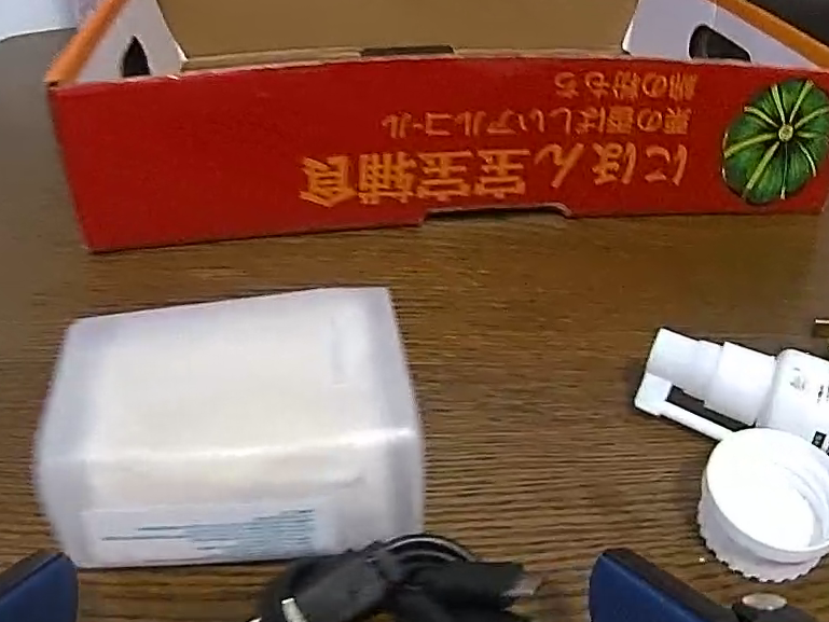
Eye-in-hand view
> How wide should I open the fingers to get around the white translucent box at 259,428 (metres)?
0.082 m
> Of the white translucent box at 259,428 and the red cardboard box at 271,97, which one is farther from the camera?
The red cardboard box
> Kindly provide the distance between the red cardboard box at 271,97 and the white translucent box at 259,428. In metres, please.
0.147 m
